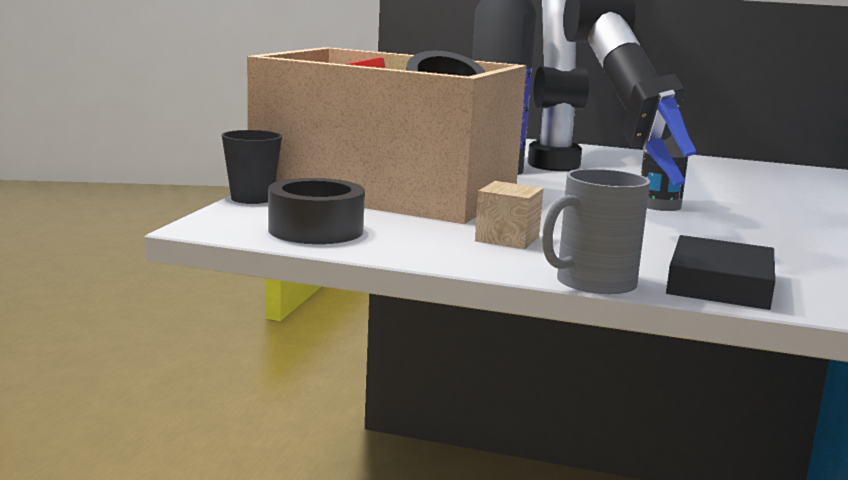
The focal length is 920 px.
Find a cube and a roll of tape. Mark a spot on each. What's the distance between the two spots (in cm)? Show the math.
Cube: pixel (508, 214), depth ≈ 98.8 cm
Roll of tape: pixel (316, 212), depth ≈ 96.0 cm
Difference across the image ≈ 20.4 cm
Depth difference = 98.8 − 96.0 = 2.8 cm
Straight-line distance = √(difference across the image² + depth difference²) = √(20.4² + 2.8²) = 20.6 cm
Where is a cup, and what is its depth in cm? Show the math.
Pixel: (251, 163)
Edges: (226, 167), (277, 167)
Apparent size = 277 − 226 = 51 px
True size ≈ 6.1 cm
Distance = focal length × true size / apparent size = 920 × 6.1 / 51 = 110.0 cm
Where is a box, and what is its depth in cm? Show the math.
Pixel: (722, 272)
Edges: (670, 263), (775, 279)
Apparent size = √((775 − 670)² + (279 − 263)²) = 106 px
True size ≈ 9.4 cm
Distance = focal length × true size / apparent size = 920 × 9.4 / 106 = 81.6 cm
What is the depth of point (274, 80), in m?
1.131
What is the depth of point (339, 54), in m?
1.298
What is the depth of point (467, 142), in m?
1.050
